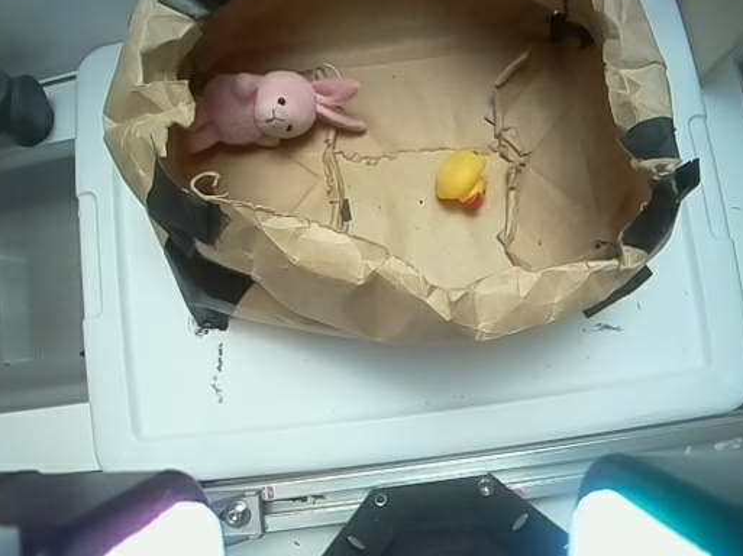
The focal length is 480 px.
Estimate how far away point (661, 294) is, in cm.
28.5
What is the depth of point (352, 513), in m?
0.282
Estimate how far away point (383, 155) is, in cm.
29.9
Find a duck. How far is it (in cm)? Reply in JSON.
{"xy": [462, 177], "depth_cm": 27.8}
